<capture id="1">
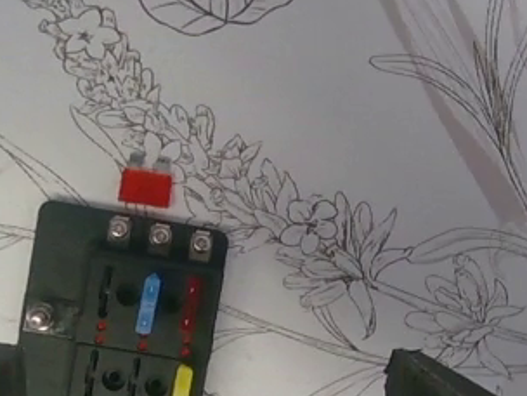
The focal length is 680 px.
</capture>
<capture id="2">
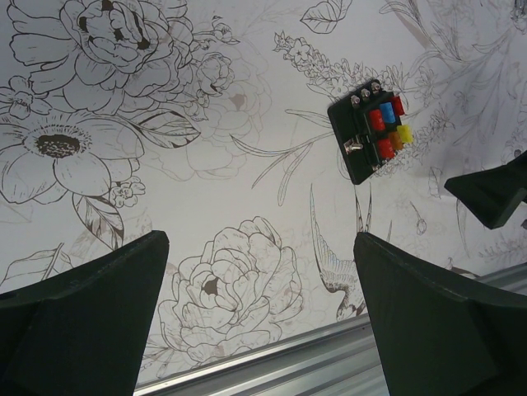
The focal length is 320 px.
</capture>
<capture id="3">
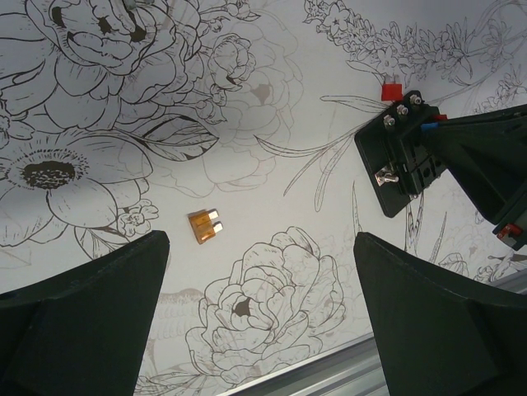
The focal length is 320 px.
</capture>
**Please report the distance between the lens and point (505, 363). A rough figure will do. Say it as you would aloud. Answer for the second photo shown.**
sixty-one millimetres

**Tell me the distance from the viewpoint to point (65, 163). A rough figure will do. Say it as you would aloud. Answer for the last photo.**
one hundred sixty-nine millimetres

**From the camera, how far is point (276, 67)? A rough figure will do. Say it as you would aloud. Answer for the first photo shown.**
two hundred sixty-five millimetres

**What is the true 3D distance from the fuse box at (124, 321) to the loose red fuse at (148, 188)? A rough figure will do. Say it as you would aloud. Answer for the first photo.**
fifty-one millimetres

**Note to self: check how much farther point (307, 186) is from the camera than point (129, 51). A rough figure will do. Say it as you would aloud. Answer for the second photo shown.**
ninety-three millimetres

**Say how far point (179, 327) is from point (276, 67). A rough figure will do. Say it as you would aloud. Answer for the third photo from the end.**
one hundred four millimetres

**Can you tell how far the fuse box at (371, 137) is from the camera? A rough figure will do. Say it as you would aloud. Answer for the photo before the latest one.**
three hundred seven millimetres

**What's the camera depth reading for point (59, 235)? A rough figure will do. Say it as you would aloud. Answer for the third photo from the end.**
two hundred forty-six millimetres

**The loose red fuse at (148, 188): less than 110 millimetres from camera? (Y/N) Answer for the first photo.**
N

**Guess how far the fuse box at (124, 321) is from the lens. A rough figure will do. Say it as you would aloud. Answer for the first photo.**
two hundred thirty-two millimetres

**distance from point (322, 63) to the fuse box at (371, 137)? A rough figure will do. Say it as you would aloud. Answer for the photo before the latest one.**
eighty-two millimetres

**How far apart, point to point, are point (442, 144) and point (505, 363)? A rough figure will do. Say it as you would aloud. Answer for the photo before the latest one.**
three hundred ninety-six millimetres

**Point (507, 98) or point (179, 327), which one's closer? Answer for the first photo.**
point (179, 327)

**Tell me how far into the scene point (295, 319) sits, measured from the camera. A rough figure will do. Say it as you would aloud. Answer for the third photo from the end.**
two hundred sixty millimetres

